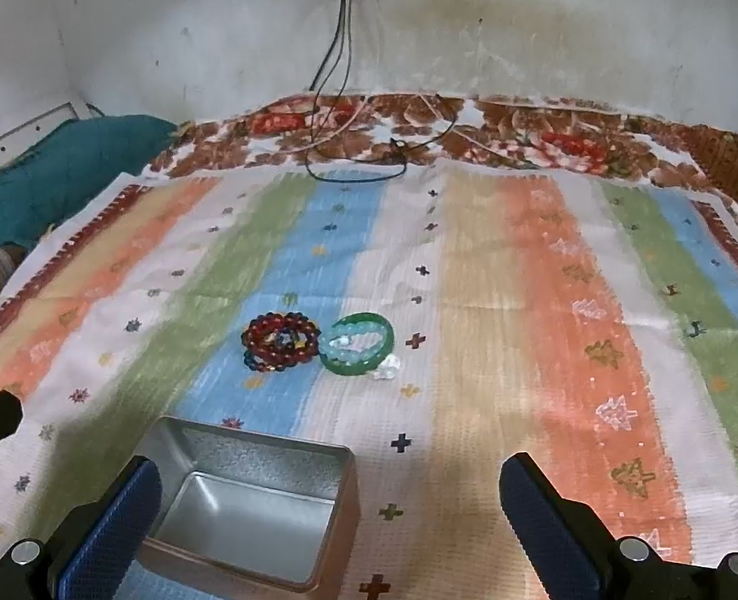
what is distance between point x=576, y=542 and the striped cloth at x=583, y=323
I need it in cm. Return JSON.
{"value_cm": 38.8}

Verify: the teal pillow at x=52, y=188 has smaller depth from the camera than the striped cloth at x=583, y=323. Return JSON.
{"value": false}

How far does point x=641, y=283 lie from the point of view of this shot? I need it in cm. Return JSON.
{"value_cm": 47.0}

